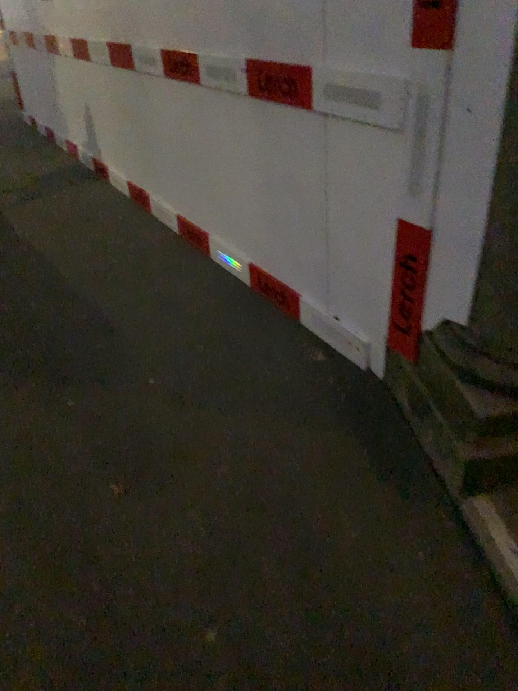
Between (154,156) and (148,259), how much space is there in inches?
32.3

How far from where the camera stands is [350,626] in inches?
57.4

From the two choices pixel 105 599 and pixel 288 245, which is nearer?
pixel 105 599

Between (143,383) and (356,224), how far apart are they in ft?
3.57

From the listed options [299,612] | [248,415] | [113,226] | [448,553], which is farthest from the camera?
[113,226]

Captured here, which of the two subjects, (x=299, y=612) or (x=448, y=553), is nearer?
(x=299, y=612)

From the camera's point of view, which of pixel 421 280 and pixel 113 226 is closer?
pixel 421 280

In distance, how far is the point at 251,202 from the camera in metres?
2.86

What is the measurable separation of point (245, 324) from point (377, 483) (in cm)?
115

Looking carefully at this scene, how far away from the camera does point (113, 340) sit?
8.93 ft

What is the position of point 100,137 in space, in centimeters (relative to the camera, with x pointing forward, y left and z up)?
(499, 138, 175)

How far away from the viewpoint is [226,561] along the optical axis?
1.66 metres

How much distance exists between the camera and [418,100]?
5.46ft

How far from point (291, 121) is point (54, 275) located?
182cm

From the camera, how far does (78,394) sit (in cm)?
238

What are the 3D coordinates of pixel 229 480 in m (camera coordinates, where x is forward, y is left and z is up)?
(1.93, 0.10, -0.48)

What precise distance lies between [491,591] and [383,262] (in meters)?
1.11

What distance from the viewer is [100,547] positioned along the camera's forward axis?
5.64 feet

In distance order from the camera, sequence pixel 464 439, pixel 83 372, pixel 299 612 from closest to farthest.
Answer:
pixel 299 612 → pixel 464 439 → pixel 83 372

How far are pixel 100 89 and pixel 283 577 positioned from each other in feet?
13.5

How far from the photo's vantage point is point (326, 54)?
1.97 metres

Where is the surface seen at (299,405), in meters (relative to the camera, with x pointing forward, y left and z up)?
(2.23, -0.16, -0.26)

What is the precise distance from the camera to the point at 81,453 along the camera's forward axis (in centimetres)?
209
